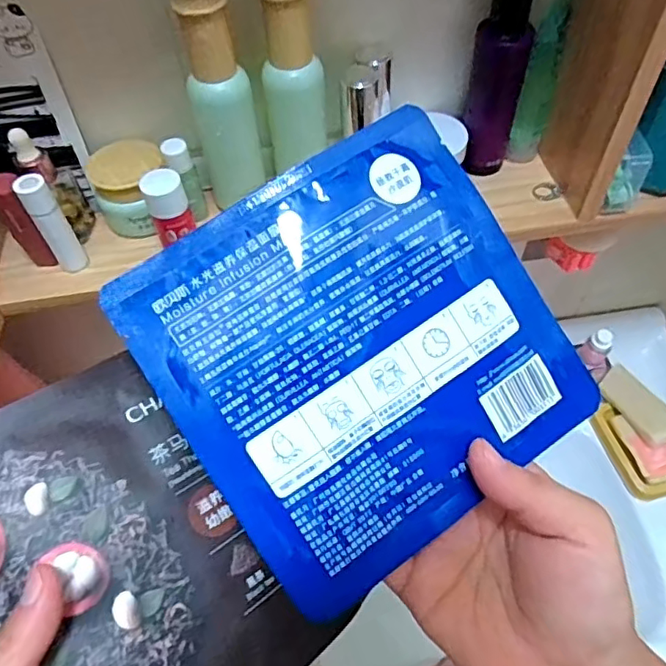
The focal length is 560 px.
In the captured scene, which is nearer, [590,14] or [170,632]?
[170,632]

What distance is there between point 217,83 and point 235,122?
3.1cm

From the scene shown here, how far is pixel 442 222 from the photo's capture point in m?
0.234

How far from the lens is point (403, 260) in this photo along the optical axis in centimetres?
23.0

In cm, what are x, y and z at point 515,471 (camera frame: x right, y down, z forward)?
(7.2, 5.5, 22.1)

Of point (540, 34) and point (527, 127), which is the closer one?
point (540, 34)

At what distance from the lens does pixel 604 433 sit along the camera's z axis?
0.740 meters

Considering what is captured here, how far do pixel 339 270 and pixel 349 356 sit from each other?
34mm

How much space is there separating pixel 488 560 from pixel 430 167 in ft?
0.557

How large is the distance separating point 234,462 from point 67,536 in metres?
0.076

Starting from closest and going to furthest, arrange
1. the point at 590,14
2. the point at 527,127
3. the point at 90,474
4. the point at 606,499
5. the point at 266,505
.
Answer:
the point at 266,505 → the point at 90,474 → the point at 590,14 → the point at 527,127 → the point at 606,499

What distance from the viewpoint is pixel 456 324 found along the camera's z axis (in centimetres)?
23.2

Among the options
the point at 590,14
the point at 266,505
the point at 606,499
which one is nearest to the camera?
the point at 266,505

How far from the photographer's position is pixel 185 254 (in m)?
0.224

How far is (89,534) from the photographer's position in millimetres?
228

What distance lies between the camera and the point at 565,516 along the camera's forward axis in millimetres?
215

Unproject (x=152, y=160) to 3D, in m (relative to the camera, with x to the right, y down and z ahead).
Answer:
(-0.145, -0.138, 0.453)

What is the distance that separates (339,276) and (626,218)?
359 mm

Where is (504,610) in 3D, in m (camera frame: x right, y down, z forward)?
(0.070, 0.114, 0.229)

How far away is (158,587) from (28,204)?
11.82 inches

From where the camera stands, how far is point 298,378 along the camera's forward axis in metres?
0.219

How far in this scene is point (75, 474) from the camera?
0.235 meters
